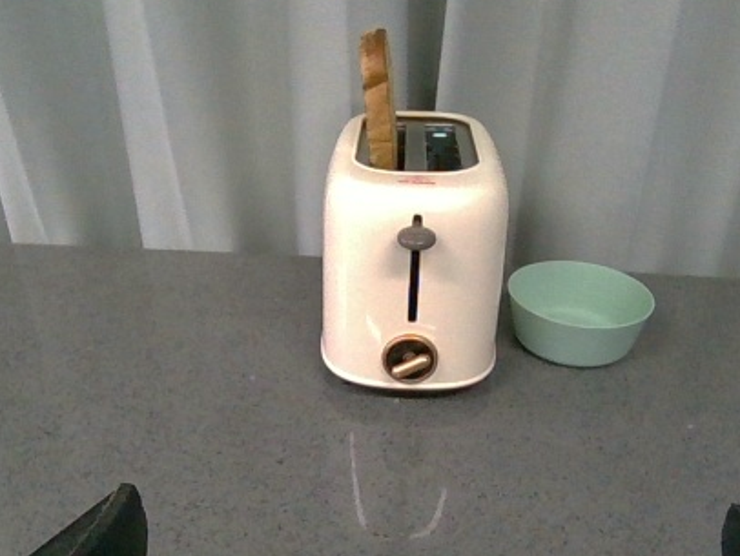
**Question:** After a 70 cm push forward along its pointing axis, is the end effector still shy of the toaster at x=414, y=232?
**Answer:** No

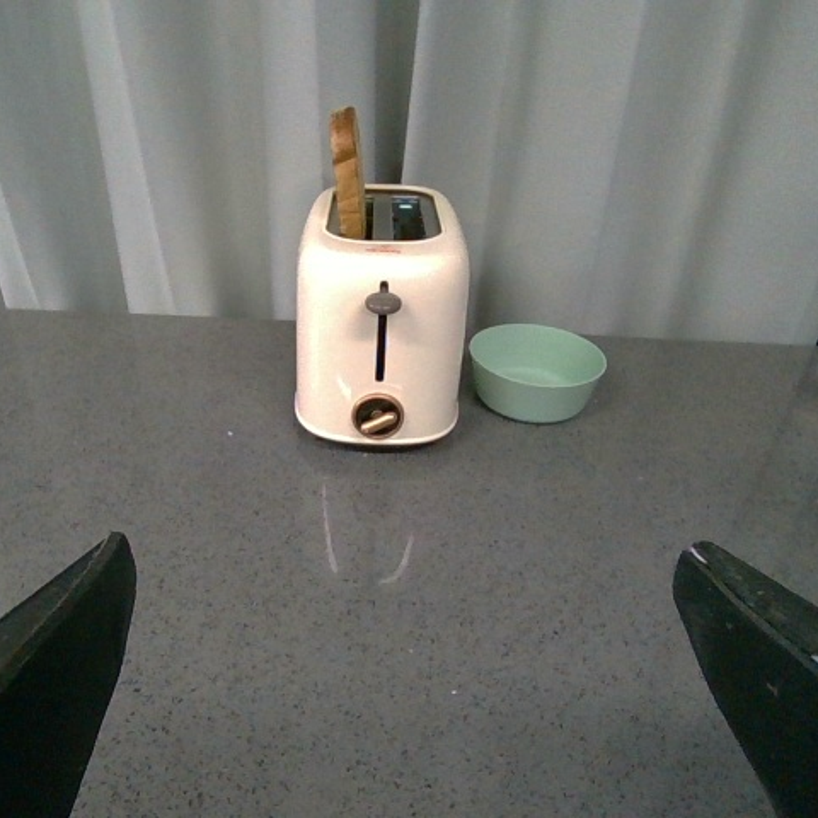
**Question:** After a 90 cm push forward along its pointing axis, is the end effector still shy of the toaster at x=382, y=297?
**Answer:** No

